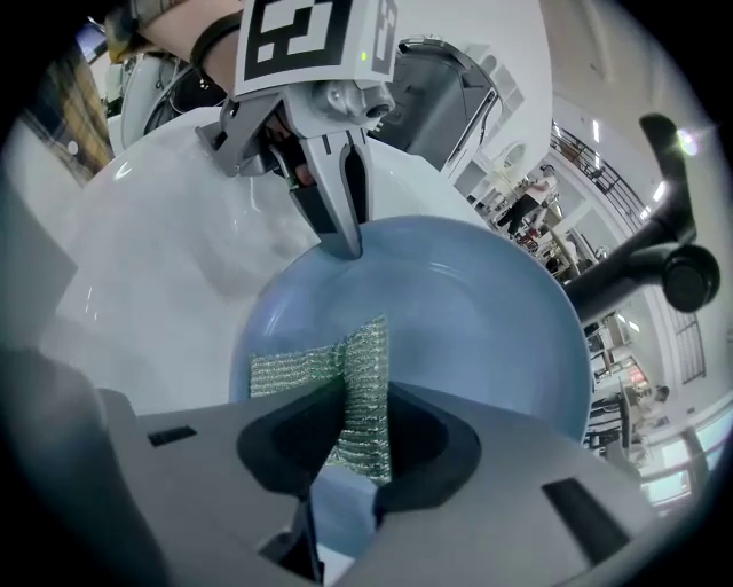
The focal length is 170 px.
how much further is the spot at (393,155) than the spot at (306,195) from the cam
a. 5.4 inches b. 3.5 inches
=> a
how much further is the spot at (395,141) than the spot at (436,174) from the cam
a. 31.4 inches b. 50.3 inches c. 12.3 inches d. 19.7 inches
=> d
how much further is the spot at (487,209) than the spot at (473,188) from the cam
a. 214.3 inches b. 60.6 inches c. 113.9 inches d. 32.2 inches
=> d
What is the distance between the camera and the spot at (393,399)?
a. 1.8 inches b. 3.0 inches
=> b
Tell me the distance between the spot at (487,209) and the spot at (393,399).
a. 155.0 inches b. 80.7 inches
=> a
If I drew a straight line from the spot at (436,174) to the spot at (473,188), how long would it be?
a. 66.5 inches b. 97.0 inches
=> b
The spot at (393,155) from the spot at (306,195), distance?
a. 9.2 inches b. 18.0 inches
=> a
